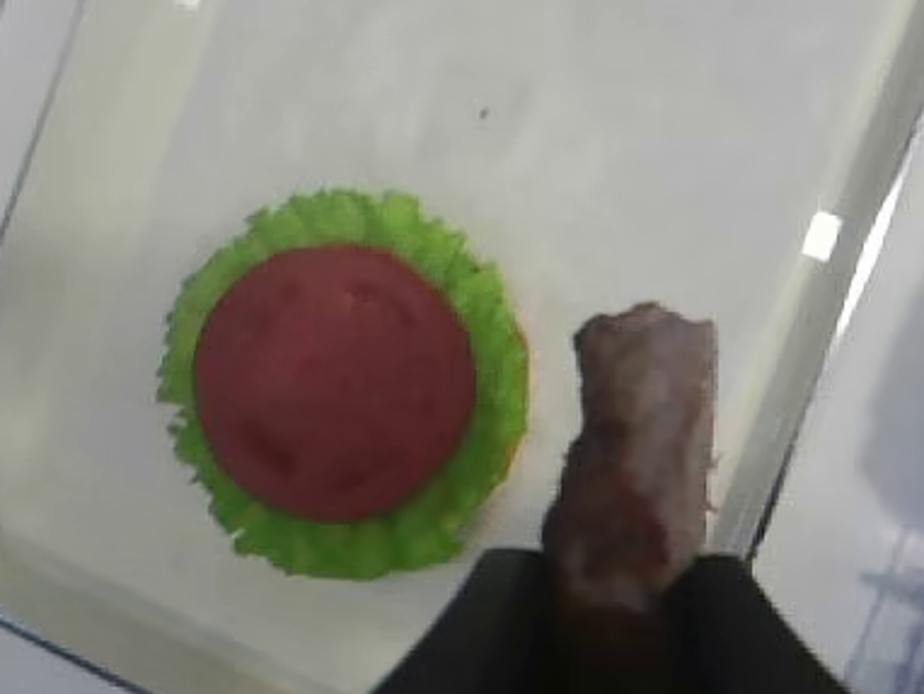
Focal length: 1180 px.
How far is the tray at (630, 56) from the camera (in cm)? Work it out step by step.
True size ≈ 24.8 cm
Opposite edges: (60, 83), (820, 357)
Size in the image = √((820 - 60)² + (357 - 83)²) = 808 px
Distance = focal length × true size / size in the image = 1180 × 24.8 / 808 = 36.2 cm
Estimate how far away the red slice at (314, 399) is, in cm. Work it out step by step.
True size ≈ 8.1 cm
Opposite edges: (234, 480), (429, 285)
Size in the image = √((429 - 234)² + (480 - 285)²) = 276 px
Distance = focal length × true size / size in the image = 1180 × 8.1 / 276 = 34.6 cm
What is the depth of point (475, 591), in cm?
10.6
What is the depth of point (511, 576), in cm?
11.0
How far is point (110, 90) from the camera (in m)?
0.379
